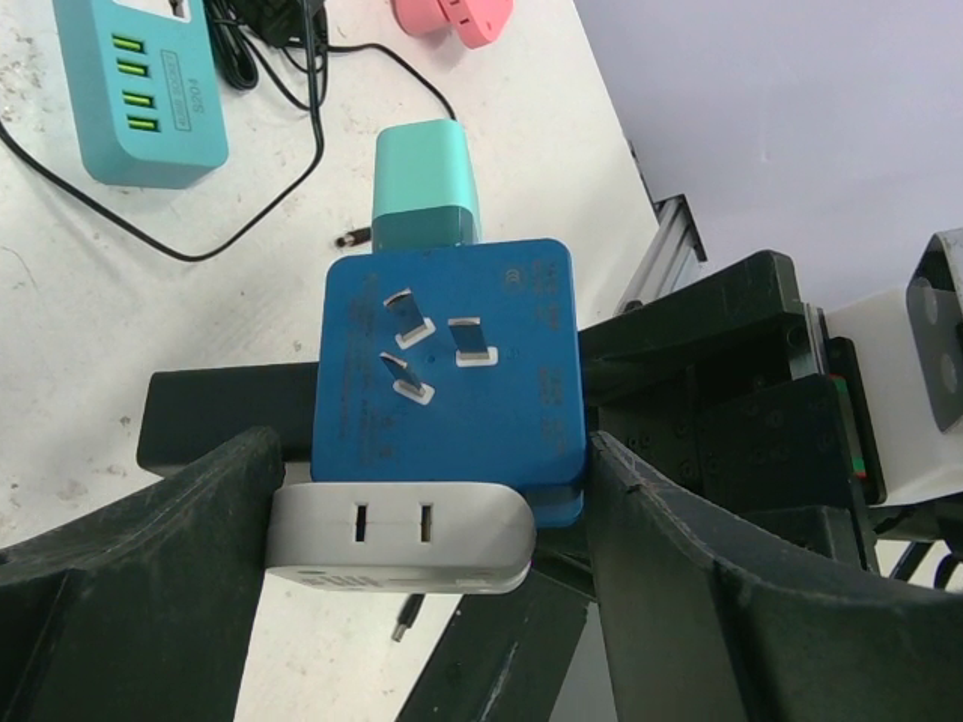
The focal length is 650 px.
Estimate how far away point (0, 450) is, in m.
0.230
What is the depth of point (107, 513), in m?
0.095
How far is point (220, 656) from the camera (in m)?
0.112
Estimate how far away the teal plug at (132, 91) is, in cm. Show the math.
Physical size ≈ 5.7 cm
Opposite edges: (70, 102), (216, 77)
Apparent size = √((216 − 70)² + (102 − 77)²) = 148 px
Distance from the camera = focal length × physical size / apparent size = 650 × 5.7 / 148 = 25.0 cm
